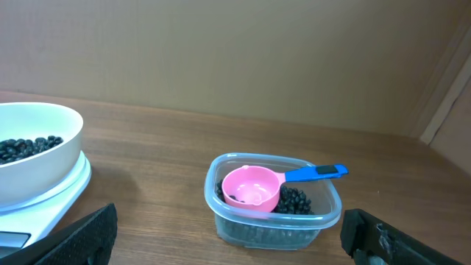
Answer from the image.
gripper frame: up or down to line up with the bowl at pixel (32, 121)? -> down
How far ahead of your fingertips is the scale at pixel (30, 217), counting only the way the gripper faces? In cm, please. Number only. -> 12.6
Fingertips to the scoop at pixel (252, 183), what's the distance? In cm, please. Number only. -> 23.2
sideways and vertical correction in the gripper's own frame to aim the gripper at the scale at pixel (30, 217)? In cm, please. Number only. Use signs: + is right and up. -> [-22.6, -12.5]
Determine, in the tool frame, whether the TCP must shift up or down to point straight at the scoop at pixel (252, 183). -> down
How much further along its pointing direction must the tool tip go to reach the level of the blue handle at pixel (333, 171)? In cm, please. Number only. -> 18.2
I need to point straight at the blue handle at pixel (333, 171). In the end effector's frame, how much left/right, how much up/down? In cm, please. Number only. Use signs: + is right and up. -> [12.5, -10.0]
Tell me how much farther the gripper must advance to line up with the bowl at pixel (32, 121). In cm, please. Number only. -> 24.5
